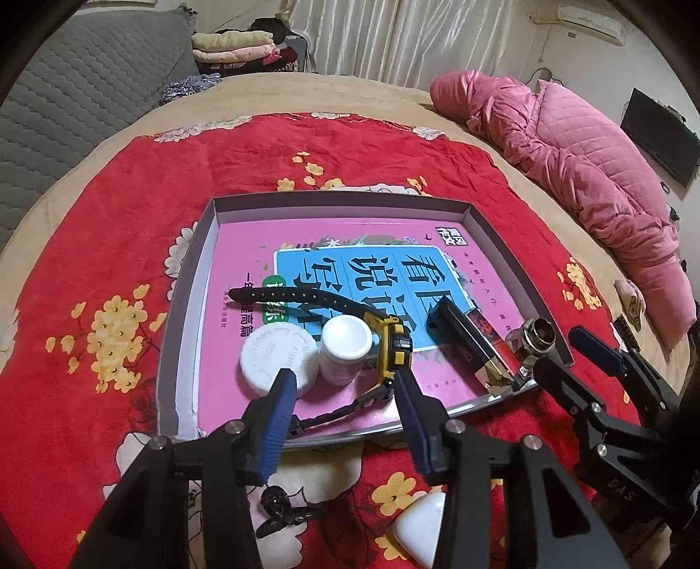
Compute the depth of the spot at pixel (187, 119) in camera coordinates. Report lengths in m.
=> 0.468
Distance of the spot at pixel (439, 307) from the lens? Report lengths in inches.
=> 7.8
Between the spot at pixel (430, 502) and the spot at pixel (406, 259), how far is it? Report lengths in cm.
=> 20.7
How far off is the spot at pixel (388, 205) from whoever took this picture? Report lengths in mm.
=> 282
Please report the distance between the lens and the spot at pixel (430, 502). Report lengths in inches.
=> 4.9
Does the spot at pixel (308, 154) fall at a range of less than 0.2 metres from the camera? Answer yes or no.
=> No.
